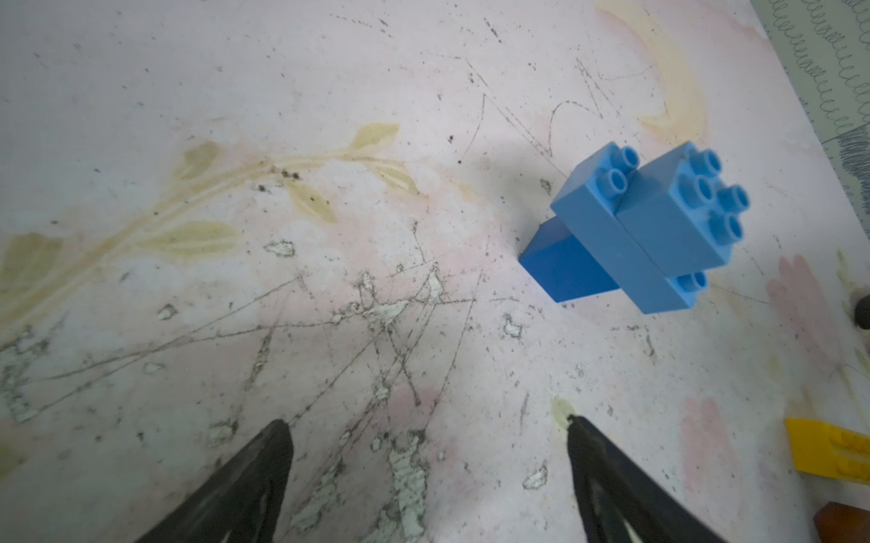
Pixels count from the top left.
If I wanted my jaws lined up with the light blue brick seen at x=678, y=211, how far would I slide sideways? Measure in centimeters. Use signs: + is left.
-8.2
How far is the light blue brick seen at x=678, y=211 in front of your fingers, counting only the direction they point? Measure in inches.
1.3
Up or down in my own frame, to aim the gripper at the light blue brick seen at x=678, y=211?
up
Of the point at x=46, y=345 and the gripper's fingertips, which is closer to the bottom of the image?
the gripper's fingertips
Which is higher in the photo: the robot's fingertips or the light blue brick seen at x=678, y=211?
the light blue brick seen at x=678, y=211
